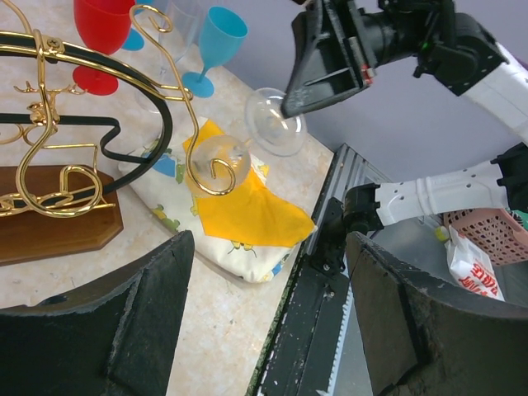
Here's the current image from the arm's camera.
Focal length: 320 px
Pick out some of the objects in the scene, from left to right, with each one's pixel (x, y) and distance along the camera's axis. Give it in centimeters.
1. red plastic goblet: [103, 25]; 46.8 cm
2. blue plastic goblet: [134, 41]; 68.4 cm
3. blue plastic goblet: [223, 33]; 57.7 cm
4. yellow and white cloth: [250, 232]; 56.1 cm
5. white plastic bag: [471, 267]; 81.3 cm

